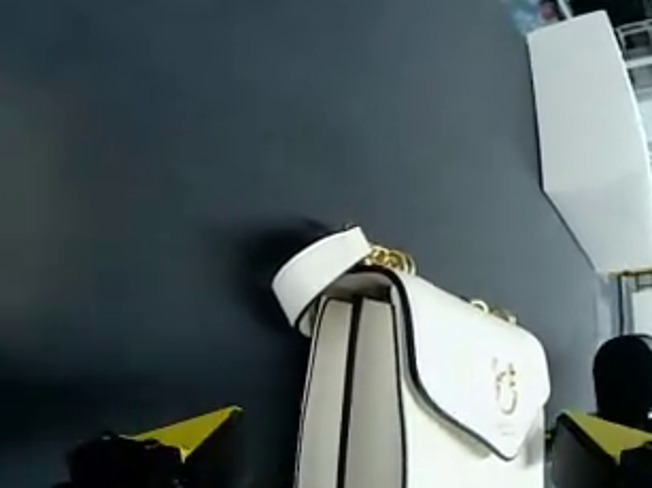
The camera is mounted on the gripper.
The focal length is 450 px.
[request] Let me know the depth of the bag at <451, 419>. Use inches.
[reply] It's about 7.2 inches away.
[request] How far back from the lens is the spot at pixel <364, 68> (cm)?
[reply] 28.5 centimeters, roughly.
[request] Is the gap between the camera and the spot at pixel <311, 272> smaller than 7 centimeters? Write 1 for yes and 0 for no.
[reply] 0
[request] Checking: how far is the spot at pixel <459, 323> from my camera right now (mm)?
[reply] Approximately 209 millimeters.
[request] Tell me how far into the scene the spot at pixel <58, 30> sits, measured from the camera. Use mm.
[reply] Roughly 141 millimeters.
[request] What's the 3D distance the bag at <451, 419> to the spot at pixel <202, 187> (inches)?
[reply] About 5.8 inches.
